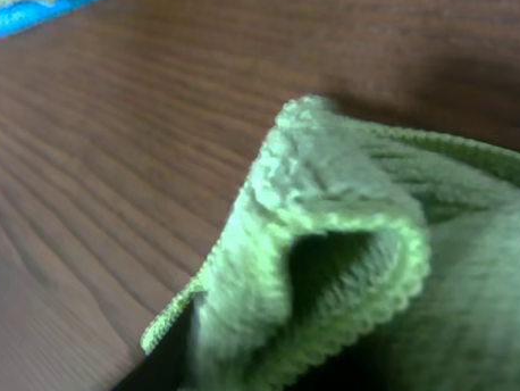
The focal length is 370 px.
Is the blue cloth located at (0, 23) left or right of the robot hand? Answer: left
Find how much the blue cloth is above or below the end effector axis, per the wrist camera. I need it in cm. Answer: up 6.8
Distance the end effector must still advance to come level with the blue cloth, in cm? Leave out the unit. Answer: 16.9
